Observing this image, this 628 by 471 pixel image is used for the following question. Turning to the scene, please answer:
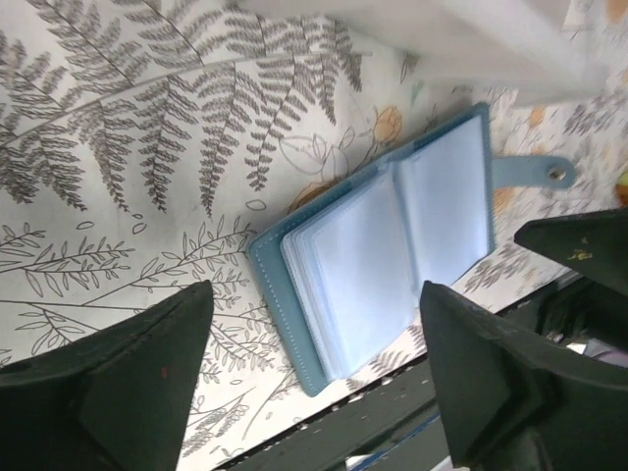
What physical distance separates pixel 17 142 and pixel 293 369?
0.153 m

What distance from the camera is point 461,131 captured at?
0.219 metres

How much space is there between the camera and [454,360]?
0.111m

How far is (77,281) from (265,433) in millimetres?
127

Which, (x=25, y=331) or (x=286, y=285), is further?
(x=286, y=285)

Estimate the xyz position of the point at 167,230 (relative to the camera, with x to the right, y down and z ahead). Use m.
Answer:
(-0.054, -0.002, 0.155)

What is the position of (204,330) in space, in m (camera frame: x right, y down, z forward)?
(-0.036, 0.031, 0.138)

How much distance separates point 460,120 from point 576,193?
0.648 ft

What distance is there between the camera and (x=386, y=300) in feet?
0.731

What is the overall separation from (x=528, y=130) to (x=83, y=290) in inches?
10.75

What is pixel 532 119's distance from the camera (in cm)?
27.6

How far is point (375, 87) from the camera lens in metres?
0.191

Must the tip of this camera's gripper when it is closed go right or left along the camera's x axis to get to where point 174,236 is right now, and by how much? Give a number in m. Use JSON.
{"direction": "left", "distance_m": 0.053}

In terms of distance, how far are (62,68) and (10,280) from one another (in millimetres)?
66

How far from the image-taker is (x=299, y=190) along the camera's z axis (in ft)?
0.605

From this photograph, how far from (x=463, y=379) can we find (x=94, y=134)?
0.422 feet

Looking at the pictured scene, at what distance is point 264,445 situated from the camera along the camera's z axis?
21.9cm

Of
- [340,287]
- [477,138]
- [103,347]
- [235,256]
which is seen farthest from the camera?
[477,138]

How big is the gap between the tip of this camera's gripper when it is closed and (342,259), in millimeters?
48

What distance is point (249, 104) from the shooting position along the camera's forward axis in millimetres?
159

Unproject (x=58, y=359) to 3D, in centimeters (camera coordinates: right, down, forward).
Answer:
(-4.7, 2.3, 7.8)

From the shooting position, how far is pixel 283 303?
18.6 centimetres

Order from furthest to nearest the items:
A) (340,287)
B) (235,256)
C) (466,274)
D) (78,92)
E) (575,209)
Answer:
(575,209) > (466,274) > (340,287) > (235,256) > (78,92)

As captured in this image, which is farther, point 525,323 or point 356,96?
point 525,323

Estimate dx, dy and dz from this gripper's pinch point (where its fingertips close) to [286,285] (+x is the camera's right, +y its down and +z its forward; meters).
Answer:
(-0.014, 0.001, 0.033)

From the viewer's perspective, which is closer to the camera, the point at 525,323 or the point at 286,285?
the point at 286,285

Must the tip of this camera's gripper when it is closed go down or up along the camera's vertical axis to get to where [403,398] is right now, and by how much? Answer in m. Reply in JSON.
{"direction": "down", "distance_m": 0.091}
